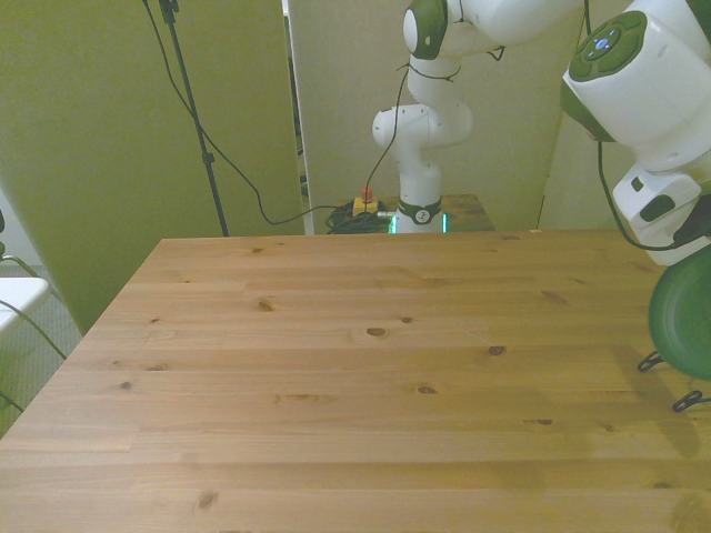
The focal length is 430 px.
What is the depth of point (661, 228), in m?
0.46
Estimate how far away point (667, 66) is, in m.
0.35
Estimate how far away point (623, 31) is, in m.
0.36
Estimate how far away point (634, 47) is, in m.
0.35
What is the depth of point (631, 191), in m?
0.46
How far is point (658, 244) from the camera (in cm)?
47.5
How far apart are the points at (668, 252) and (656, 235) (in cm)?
3.1
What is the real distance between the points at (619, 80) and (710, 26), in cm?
12.8
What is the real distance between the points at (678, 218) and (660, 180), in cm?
6.1
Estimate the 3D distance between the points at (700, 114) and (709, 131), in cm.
1.9
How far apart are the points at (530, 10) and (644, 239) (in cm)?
33.3
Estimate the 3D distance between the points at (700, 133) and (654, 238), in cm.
12.8
